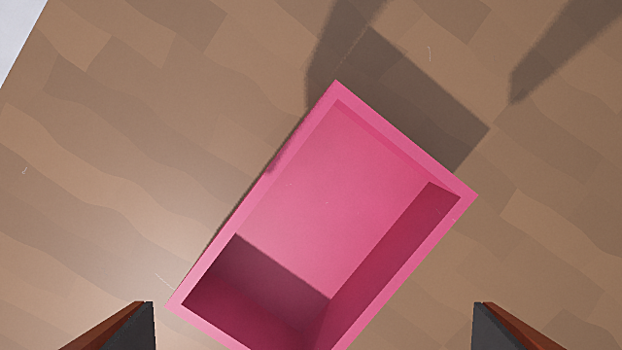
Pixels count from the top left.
How far is the tray at pixel (322, 234) from me, looking through this camera? Answer: Around 19.5cm.
How distant is the tray at pixel (322, 234) from point (156, 302)? Answer: 11.0cm or so.
How far into the scene is point (156, 302), counting from the camera? Answer: 20.3cm or so.
Let me know the depth of point (131, 85). Answer: Looks like 18.0cm.
Report the depth value at point (479, 231). Answer: Maybe 20.1cm.
please estimate depth for point (336, 281) Answer: 20.1cm, roughly.
please estimate depth for point (174, 203) Answer: Roughly 19.2cm.
